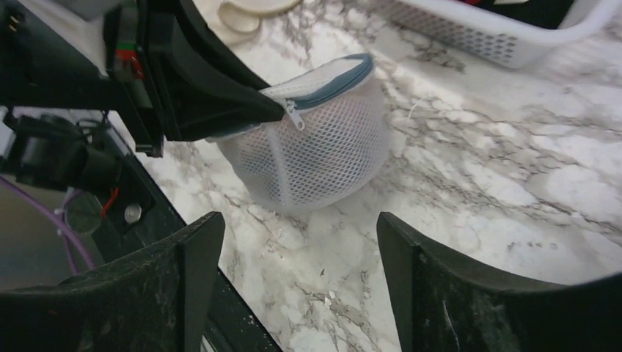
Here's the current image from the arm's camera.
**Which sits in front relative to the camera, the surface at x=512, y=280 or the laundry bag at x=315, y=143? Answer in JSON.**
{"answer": "surface at x=512, y=280"}

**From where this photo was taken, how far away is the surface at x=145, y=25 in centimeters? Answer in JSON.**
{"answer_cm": 14.3}

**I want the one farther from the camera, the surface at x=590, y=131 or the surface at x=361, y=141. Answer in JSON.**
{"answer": "surface at x=590, y=131"}

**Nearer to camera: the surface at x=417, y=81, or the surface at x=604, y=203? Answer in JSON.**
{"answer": "surface at x=604, y=203"}

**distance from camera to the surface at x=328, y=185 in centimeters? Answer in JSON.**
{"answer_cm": 27.8}

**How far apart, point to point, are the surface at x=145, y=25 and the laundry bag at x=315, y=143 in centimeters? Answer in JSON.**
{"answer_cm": 14.6}

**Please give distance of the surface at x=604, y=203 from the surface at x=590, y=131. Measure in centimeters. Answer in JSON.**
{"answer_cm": 7.3}

